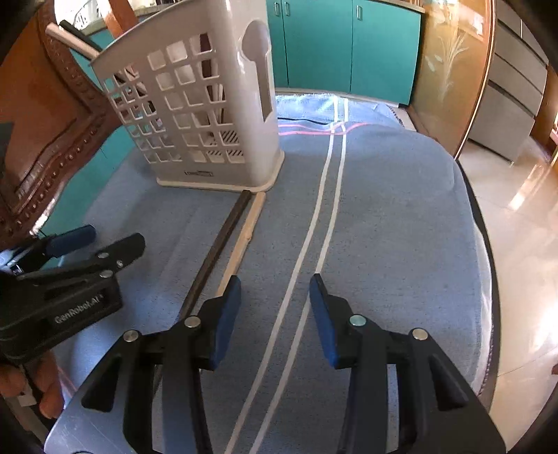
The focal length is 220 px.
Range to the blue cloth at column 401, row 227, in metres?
0.132
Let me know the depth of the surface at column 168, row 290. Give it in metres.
0.131
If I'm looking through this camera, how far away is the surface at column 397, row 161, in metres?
0.155
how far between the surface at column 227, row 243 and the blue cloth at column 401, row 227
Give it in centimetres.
12.4
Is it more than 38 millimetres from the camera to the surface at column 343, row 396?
yes
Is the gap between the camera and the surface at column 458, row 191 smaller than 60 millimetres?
no
